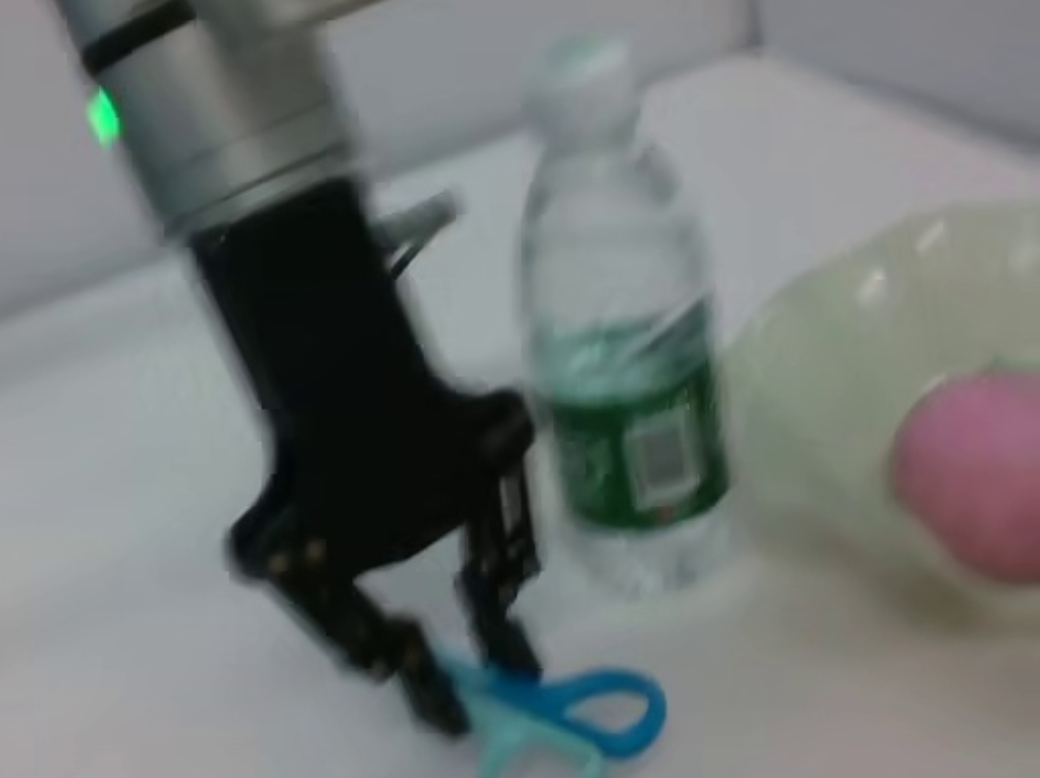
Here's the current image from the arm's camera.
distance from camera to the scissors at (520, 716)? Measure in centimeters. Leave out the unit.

37.5

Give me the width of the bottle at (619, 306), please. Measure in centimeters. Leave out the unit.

5.9

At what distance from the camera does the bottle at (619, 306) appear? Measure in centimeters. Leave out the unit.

36.9

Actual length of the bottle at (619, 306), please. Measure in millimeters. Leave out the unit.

186

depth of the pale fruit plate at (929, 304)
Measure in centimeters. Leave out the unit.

46.2

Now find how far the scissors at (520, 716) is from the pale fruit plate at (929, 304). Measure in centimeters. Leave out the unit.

22.5

